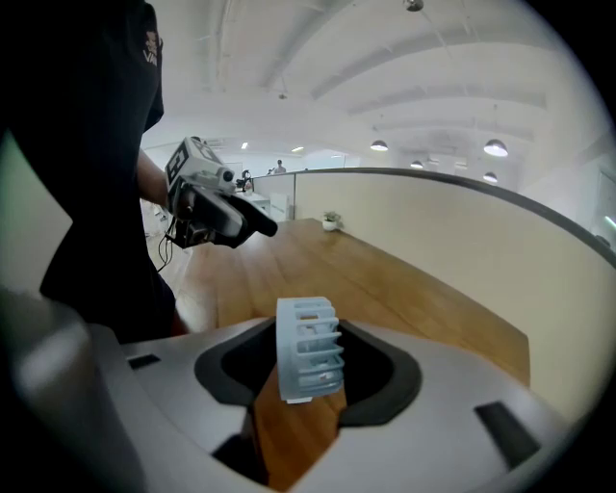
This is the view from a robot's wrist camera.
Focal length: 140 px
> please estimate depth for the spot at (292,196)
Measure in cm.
108.0
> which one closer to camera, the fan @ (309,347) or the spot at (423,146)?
fan @ (309,347)
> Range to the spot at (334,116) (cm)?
353.0
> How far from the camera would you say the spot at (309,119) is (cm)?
353.9
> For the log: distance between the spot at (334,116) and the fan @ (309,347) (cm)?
539.5
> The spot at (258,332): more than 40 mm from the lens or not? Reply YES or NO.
YES
